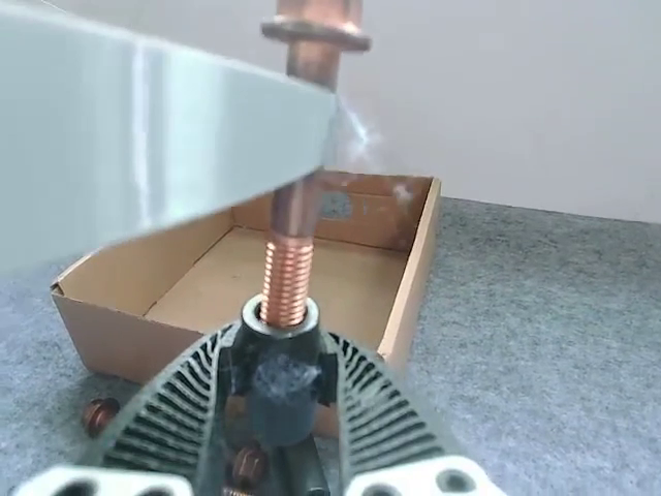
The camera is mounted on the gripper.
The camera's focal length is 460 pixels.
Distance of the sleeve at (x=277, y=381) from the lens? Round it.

10 cm.

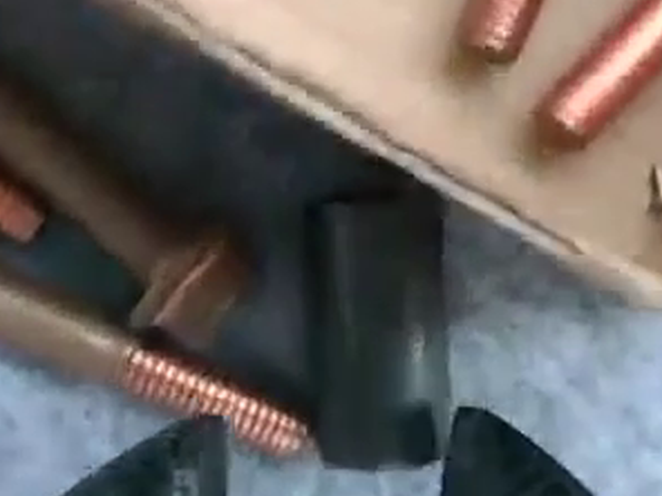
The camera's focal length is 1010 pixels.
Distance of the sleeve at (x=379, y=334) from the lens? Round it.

13 cm.

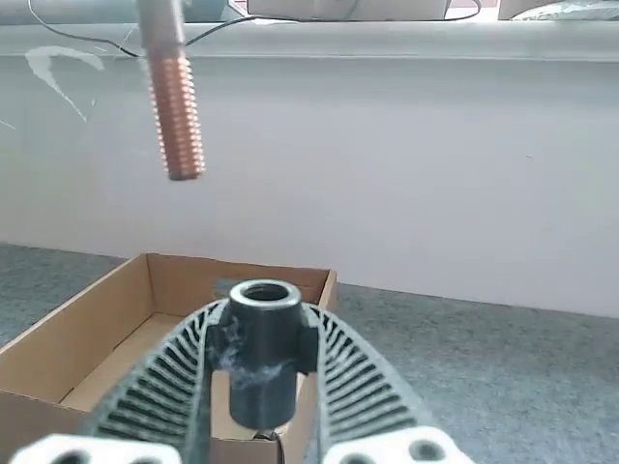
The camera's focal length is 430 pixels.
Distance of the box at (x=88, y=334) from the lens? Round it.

32 cm.

